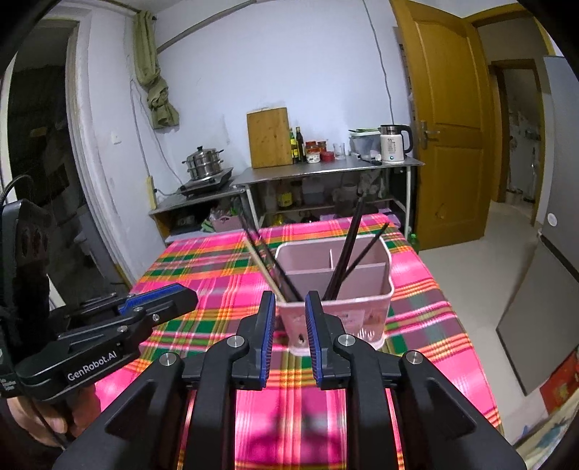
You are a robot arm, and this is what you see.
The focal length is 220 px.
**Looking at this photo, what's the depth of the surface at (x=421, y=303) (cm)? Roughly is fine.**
33

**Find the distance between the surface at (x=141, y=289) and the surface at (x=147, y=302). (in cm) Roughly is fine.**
51

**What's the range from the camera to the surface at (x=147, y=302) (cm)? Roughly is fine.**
13

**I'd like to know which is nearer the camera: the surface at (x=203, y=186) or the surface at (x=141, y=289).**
surface at (x=141, y=289)

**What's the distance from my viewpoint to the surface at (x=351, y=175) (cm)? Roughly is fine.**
157

